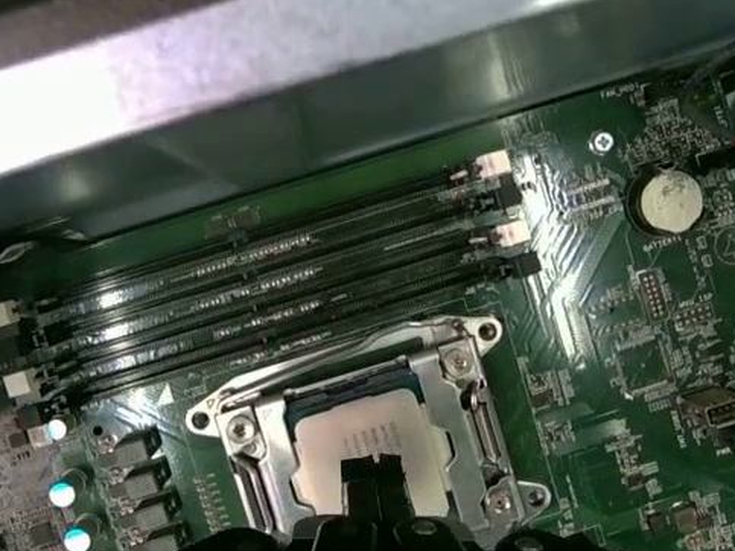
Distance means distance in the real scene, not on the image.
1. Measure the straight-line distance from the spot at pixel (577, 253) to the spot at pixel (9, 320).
roughly 171 mm
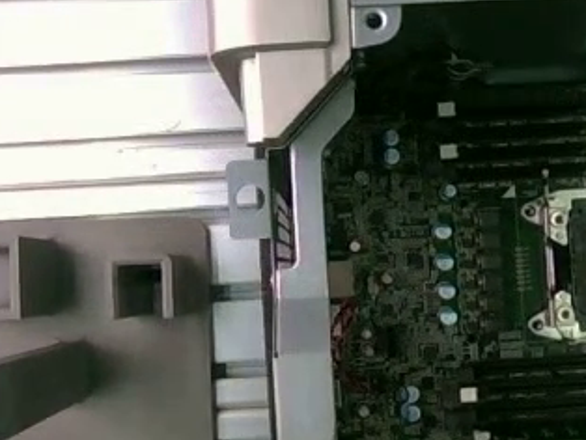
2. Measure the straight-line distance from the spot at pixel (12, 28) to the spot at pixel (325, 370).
roughly 282 mm
